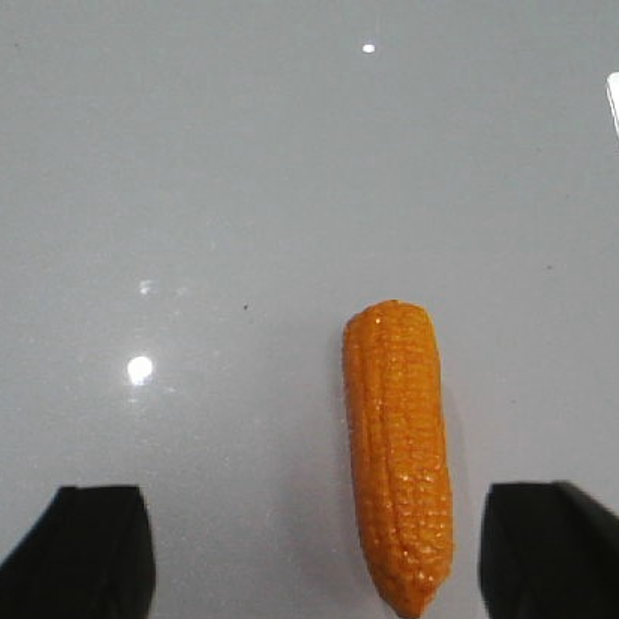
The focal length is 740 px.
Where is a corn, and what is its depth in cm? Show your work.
Position in the image: (390, 352)
Edges: (385, 302), (414, 618)
Apparent size = sqrt((414 - 385)^2 + (618 - 302)^2) = 317 px
Physical size: about 13.3 cm
Depth = focal length * physical size / apparent size = 740 * 13.3 / 317 = 31.0 cm
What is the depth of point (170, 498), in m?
0.333
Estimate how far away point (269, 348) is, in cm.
37.2
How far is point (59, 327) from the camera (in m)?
0.383
